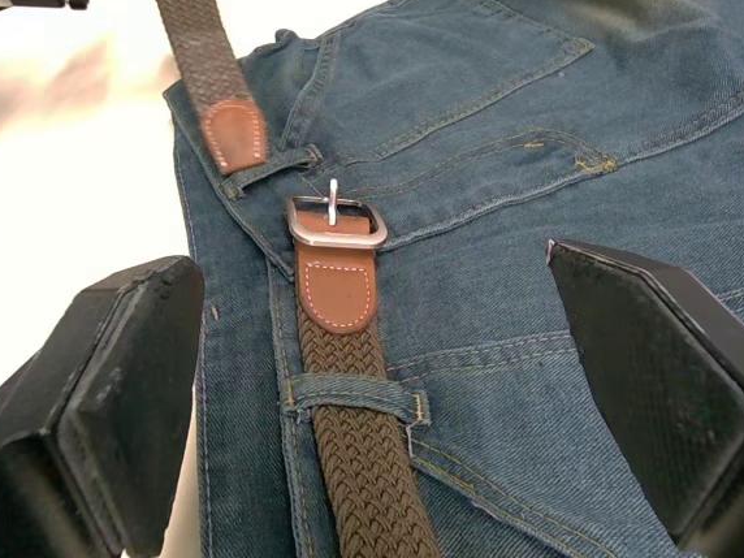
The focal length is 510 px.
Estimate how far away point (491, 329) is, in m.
0.183
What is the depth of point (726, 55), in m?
0.264
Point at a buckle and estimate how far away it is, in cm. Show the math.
Location: (311, 238)
Opposite edges: (286, 214), (379, 214)
Size in the image = 379 - 286 = 93 px
Physical size ≈ 3.8 cm
Depth = focal length * physical size / size in the image = 510 * 3.8 / 93 = 20.8 cm
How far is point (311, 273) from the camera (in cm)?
19.3
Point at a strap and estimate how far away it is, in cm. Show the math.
Location: (233, 122)
Opposite edges: (178, 65), (229, 46)
Size in the image = sqrt((229 - 178)^2 + (65 - 46)^2) = 54 px
Physical size ≈ 2.7 cm
Depth = focal length * physical size / size in the image = 510 * 2.7 / 54 = 25.5 cm
